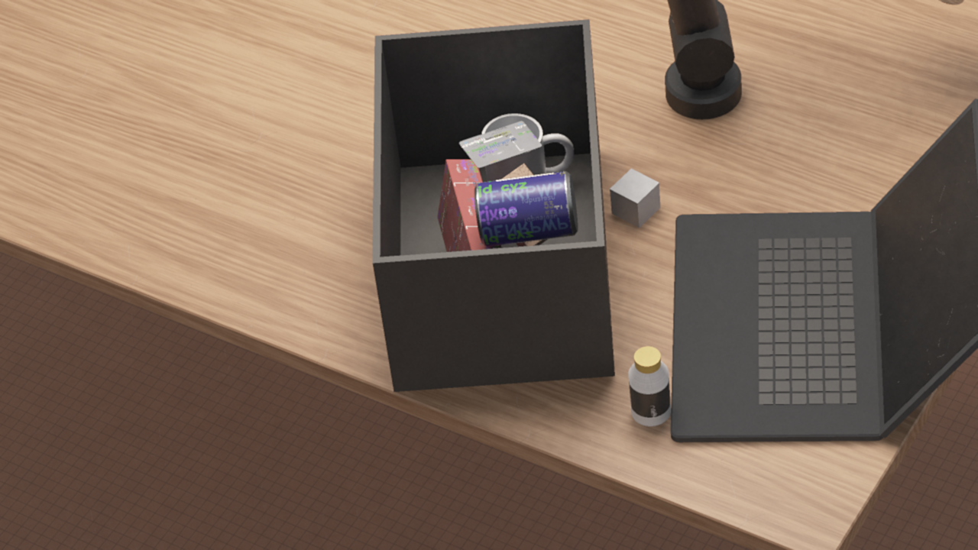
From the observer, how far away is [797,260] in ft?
11.447

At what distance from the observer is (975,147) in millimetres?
3344

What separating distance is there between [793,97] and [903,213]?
312 mm

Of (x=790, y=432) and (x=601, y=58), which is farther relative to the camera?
(x=601, y=58)

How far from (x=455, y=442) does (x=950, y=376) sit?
132.1cm

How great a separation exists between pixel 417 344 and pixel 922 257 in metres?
0.591

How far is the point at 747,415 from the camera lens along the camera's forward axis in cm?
332.9

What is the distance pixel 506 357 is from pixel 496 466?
45.67 inches

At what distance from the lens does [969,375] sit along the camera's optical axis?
456.2cm

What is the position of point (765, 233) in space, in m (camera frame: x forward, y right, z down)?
(3.524, 0.335, -0.050)

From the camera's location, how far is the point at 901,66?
3722 millimetres

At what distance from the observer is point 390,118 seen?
3566 mm

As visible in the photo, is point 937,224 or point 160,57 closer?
point 937,224

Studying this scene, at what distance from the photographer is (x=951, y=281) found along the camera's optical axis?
3272 mm

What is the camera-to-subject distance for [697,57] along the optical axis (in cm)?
361.4

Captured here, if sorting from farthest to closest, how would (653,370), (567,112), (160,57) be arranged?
(160,57)
(567,112)
(653,370)

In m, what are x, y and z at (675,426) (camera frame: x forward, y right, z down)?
(3.327, 0.213, 0.173)
